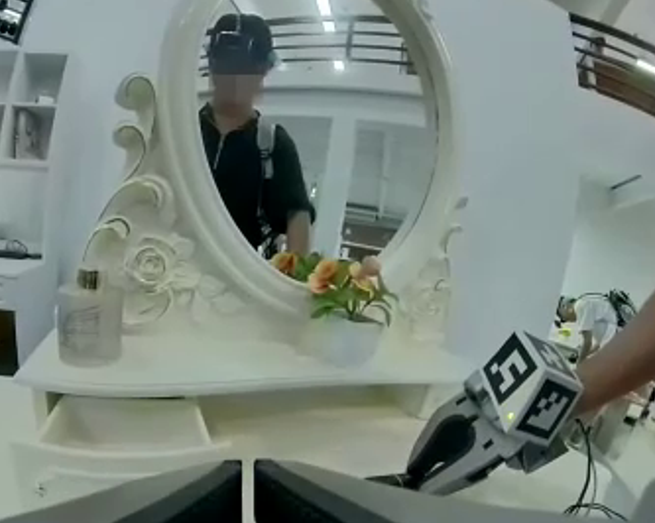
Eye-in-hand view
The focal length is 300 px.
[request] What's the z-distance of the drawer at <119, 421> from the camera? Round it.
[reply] 9 in
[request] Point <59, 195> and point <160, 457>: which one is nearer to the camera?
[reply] Point <160, 457>
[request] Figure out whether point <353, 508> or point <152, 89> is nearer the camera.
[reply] Point <353, 508>
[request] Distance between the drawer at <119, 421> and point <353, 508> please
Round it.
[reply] 11 in
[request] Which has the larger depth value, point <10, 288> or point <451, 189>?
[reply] Point <10, 288>
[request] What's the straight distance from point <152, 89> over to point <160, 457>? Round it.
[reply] 15 in
